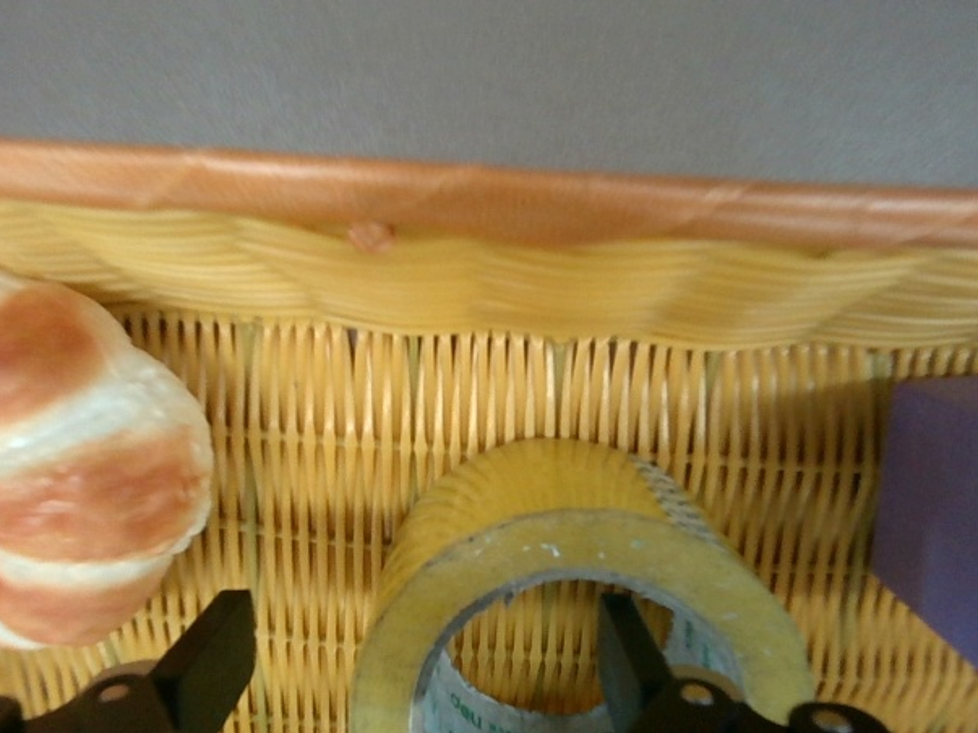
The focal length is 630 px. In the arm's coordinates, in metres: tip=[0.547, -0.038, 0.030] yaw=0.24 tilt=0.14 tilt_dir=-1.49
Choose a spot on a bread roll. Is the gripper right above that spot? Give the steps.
Bread roll: at (72, 456)
Spot straight below the gripper: (424, 633)
Gap right in the picture ≈ -0.074 m
Gap up in the picture ≈ 0.055 m
Picture right, in the arm's axes = (cos(yaw), sin(yaw)) = (cos(0.24), sin(0.24)) = (0.971, 0.238)
Picture up, in the arm's axes = (-sin(yaw), cos(yaw)) = (-0.238, 0.971)
Move = gap right × picture right + gap up × picture up = -0.074 × (0.971, 0.238) + 0.055 × (-0.238, 0.971) = (-0.085, 0.036) m
Target = tip + move = (0.547, -0.038) + (-0.085, 0.036) = (0.462, -0.002) m
Length of the move = √((-0.085)² + 0.036²) = 0.092 m
Lined up (within 0.02 m)? 0.092 ≥ 0.02, so no
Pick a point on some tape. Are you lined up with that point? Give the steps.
Tape: at (589, 537)
Spot straight below the gripper: (424, 633)
Gap right in the picture ≈ 0.039 m
Gap up in the picture ≈ 0.036 m
Picture right, in the arm's axes = (cos(yaw), sin(yaw)) = (cos(0.24), sin(0.24)) = (0.971, 0.238)
Picture up, in the arm's axes = (-sin(yaw), cos(yaw)) = (-0.238, 0.971)
Move = gap right × picture right + gap up × picture up = 0.039 × (0.971, 0.238) + 0.036 × (-0.238, 0.971) = (0.029, 0.044) m
Target = tip + move = (0.547, -0.038) + (0.029, 0.044) = (0.576, 0.006) m
Length of the move = √(0.029² + 0.044²) = 0.053 m
Lined up (within 0.02 m)? 0.053 ≥ 0.02, so no
